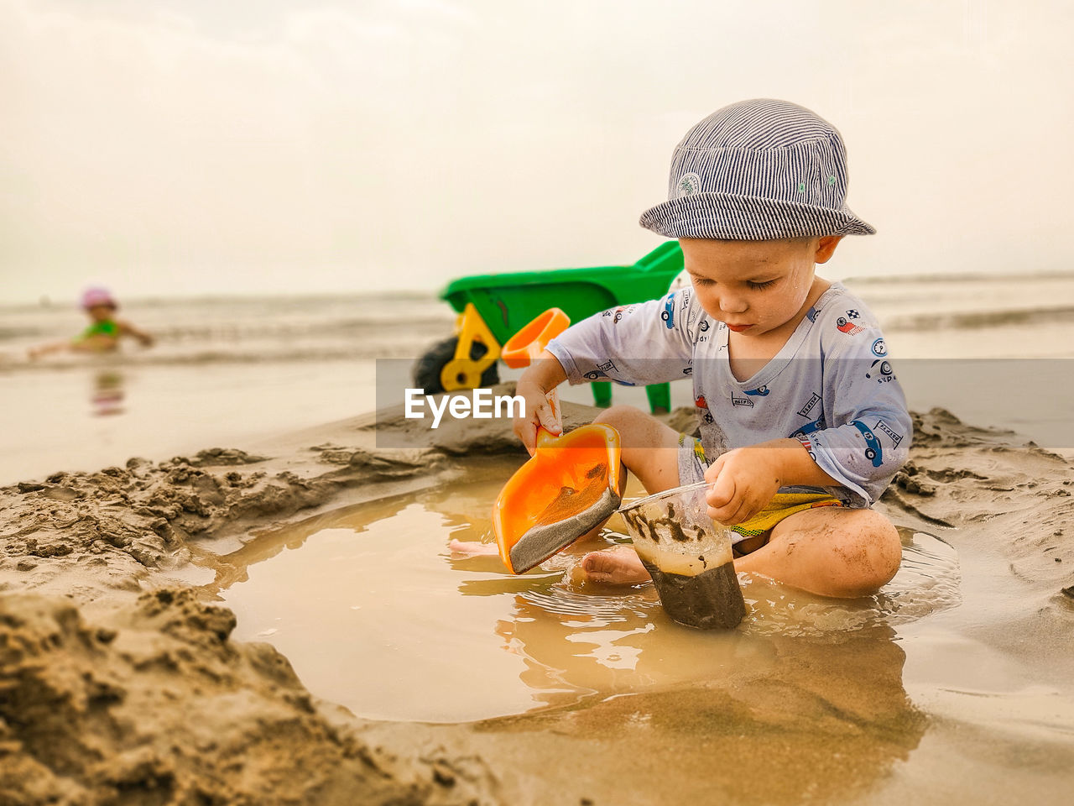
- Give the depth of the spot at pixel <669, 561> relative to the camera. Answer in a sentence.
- As far as I can tell, the spot at pixel <669, 561> is 127 cm from the camera.
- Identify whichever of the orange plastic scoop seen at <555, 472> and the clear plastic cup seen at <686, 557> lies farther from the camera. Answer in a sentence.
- Out of the orange plastic scoop seen at <555, 472> and the clear plastic cup seen at <686, 557>, the one further from the camera is the orange plastic scoop.
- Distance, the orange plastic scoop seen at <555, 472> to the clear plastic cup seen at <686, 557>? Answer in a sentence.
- Measured in 3D, the distance from the orange plastic scoop seen at <555, 472> to the clear plastic cup seen at <686, 557> is 34 cm.
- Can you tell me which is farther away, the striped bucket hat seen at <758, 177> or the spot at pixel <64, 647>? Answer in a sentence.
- Of the pair the striped bucket hat seen at <758, 177> and the spot at pixel <64, 647>, the one farther out is the striped bucket hat seen at <758, 177>.
